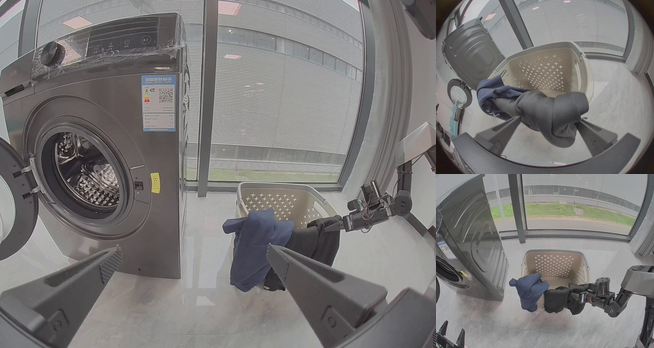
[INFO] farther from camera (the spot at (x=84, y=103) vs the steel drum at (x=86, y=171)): the steel drum at (x=86, y=171)
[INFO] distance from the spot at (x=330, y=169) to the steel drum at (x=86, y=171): 1.97 m
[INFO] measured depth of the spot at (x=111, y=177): 0.60 m
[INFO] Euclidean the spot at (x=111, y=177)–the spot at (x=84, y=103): 0.44 m
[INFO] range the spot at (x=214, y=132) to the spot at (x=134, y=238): 0.88 m
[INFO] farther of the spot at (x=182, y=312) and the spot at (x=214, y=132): the spot at (x=214, y=132)
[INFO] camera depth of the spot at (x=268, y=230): 0.42 m
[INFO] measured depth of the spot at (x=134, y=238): 0.42 m
